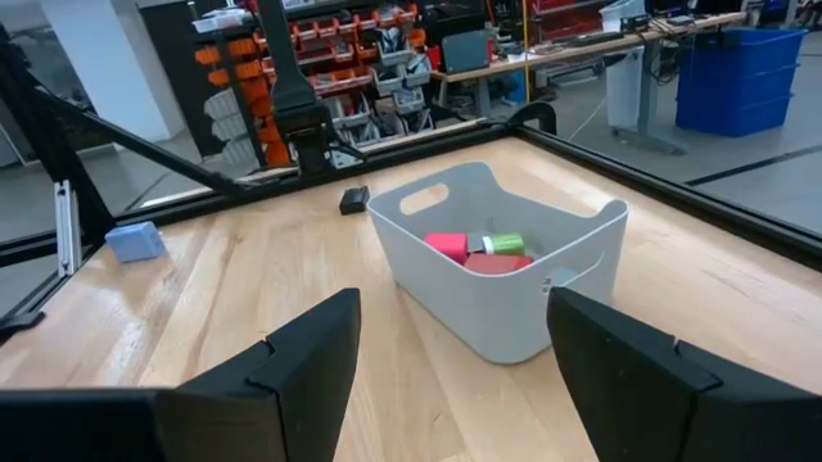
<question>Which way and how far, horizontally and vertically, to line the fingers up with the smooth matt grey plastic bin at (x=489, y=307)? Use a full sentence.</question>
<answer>The move is 3.7 centimeters to the right and 7.8 centimeters down.</answer>
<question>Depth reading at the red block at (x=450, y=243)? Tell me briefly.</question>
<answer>Close to 38.9 centimeters.</answer>
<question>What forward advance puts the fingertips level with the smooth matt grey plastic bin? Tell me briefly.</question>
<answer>About 13.1 centimeters.</answer>
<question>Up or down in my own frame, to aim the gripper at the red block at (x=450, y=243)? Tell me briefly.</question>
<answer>It's down.</answer>
